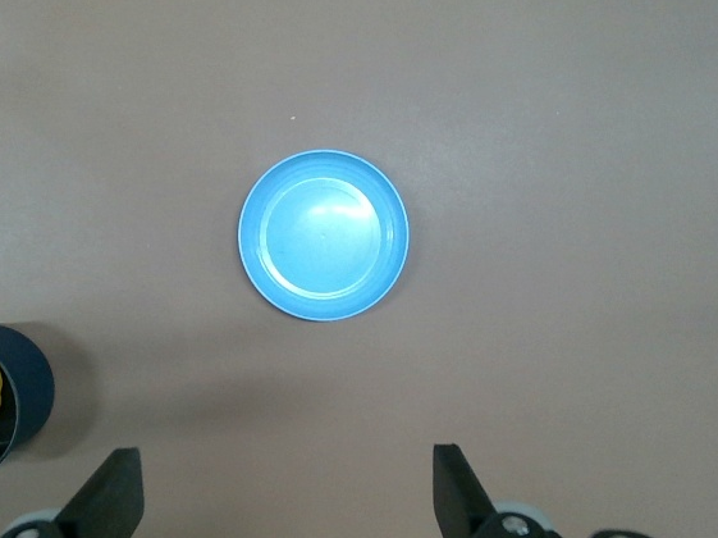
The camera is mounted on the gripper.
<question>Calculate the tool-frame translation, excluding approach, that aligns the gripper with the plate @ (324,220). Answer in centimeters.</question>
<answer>2.0 centimeters right; 7.2 centimeters up</answer>
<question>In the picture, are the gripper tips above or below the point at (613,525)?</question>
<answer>above</answer>
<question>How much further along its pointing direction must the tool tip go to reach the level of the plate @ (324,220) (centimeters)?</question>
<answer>43.6 centimeters</answer>
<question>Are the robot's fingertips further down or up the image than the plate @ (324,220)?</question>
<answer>down</answer>
